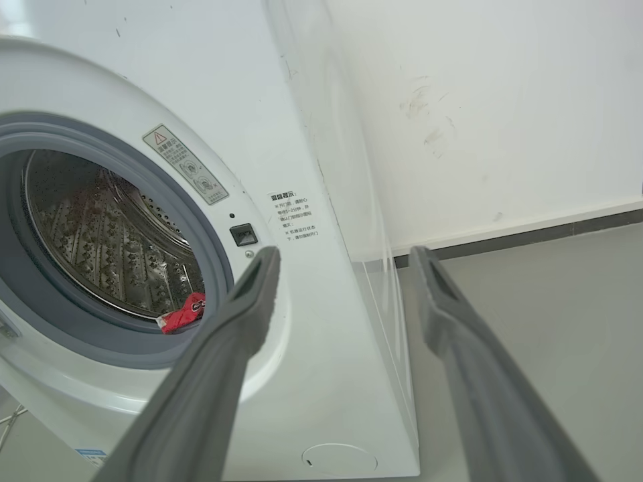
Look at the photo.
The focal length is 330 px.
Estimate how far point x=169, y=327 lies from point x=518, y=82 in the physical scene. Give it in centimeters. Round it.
About 85 centimeters.
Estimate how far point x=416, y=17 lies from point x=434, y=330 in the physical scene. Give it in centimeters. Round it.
About 79 centimeters.
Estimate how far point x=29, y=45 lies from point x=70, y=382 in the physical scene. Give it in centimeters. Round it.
About 47 centimeters.
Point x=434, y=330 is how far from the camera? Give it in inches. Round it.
I'd estimate 3 inches.
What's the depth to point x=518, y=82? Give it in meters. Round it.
It's 0.71 meters away.
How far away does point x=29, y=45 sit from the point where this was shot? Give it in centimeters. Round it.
Maybe 26 centimeters.
